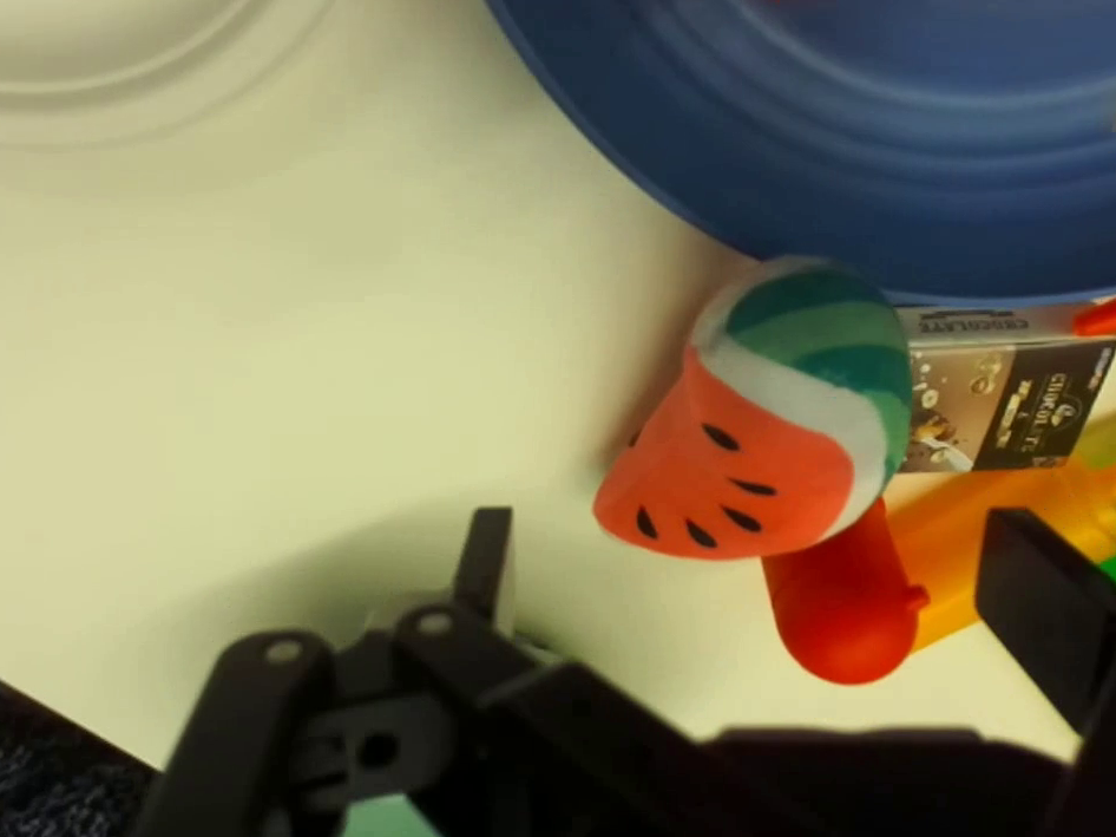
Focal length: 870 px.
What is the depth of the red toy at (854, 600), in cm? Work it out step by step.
Actual size: about 4.1 cm
Opposite edges: (780, 636), (907, 576)
Apparent size = sqrt((907 - 780)^2 + (636 - 576)^2) = 140 px
Distance = focal length * actual size / apparent size = 870 * 4.1 / 140 = 25.5 cm
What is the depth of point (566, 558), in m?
0.307
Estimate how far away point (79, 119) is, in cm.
18.7
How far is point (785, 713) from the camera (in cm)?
38.0
